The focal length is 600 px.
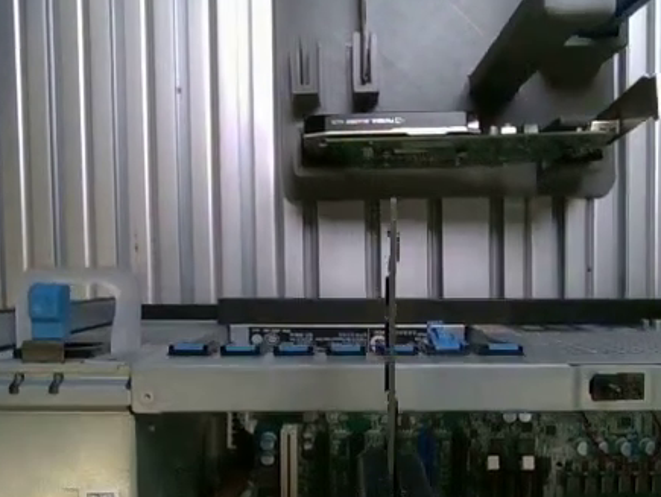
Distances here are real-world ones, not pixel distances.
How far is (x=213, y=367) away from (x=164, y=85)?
238 mm

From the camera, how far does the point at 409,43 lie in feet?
1.243

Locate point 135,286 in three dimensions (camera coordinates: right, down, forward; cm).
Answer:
(-8.0, 1.6, 24.7)

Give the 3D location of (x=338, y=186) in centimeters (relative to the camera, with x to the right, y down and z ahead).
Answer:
(0.5, -3.8, 37.5)

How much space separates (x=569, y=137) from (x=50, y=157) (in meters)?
0.307

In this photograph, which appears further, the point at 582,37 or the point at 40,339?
the point at 582,37

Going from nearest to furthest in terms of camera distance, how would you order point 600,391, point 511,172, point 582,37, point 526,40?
1. point 600,391
2. point 526,40
3. point 582,37
4. point 511,172

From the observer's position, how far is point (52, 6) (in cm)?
39.2

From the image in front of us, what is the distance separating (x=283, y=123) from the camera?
1.257 ft

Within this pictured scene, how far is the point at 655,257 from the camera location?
1.237 ft

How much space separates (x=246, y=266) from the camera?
15.07 inches

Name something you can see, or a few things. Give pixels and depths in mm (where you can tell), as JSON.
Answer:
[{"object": "case wall", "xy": [357, 368], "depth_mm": 206}, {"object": "ram", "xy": [392, 307]}]

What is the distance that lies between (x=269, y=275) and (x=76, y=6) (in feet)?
0.683

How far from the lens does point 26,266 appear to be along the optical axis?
1.250 feet

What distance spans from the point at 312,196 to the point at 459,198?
0.305ft

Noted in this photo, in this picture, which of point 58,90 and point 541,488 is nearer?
point 541,488

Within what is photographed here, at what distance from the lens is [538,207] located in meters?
0.380

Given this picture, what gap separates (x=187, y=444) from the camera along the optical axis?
28.1 centimetres
